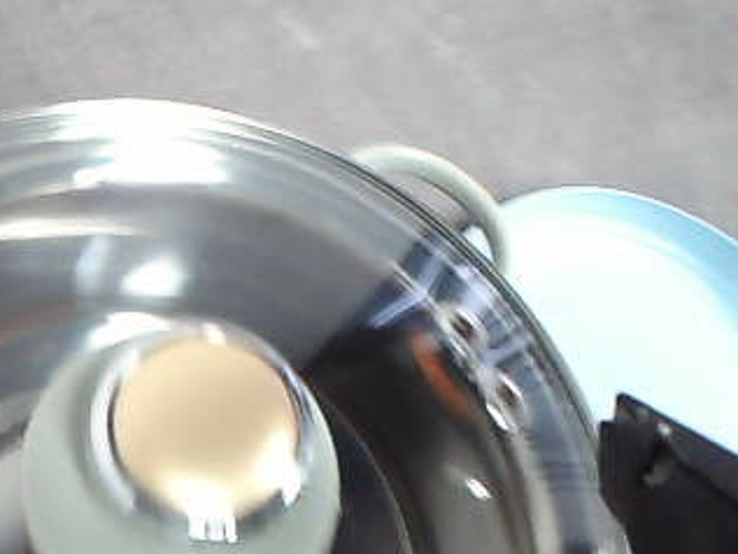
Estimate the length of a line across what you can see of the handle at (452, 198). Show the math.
True size ≈ 5.4 cm
Endpoints: (381, 144), (505, 238)
Size in the image = sqrt((505 - 381)^2 + (238 - 144)^2) = 156 px
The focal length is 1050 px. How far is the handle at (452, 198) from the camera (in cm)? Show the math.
Distance from the camera = focal length * true size / size in the image = 1050 * 5.4 / 156 = 36.3 cm
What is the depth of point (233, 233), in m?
0.338
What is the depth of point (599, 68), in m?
0.590
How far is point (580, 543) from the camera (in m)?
0.289
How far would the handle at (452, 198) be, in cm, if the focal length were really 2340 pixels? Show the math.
Distance from the camera = focal length * true size / size in the image = 2340 * 5.4 / 156 = 81.0 cm
